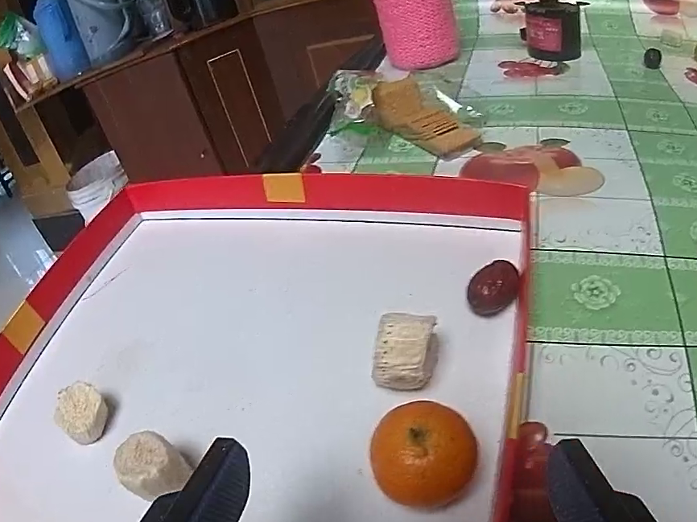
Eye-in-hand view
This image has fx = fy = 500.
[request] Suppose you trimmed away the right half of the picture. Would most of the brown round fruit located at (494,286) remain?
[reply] no
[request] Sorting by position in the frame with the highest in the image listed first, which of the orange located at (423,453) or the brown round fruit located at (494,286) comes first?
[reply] the brown round fruit
